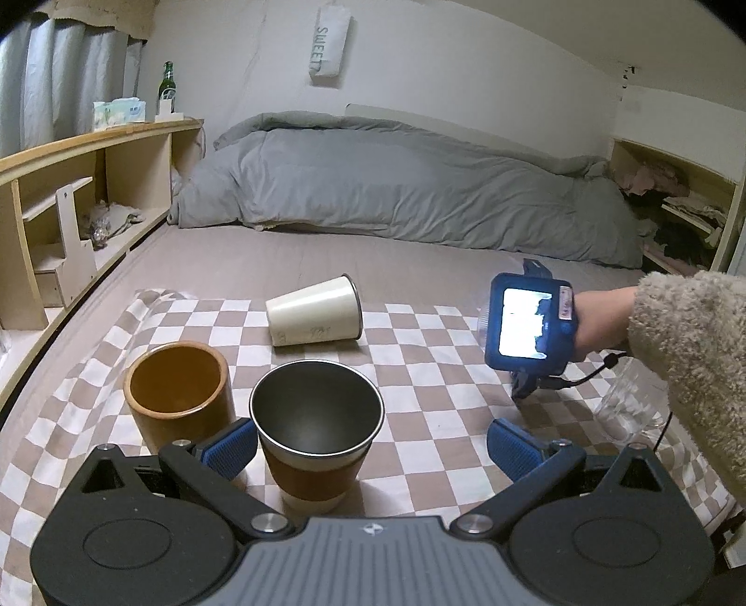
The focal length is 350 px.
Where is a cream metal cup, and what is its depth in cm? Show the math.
Location: (315, 313)
Edges: (267, 317), (361, 306)
Apparent size = √((361 - 267)² + (317 - 306)²) = 95 px
Real size ≈ 10.8 cm
Depth = focal length × real size / apparent size = 350 × 10.8 / 95 = 39.8 cm
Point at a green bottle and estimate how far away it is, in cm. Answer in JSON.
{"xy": [167, 84], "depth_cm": 85.4}
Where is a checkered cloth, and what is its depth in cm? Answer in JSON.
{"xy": [443, 373], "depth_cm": 41.8}
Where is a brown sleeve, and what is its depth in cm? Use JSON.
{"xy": [317, 472], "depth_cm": 19.6}
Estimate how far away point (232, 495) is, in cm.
7.0
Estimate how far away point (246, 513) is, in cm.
6.4
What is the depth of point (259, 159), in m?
0.897
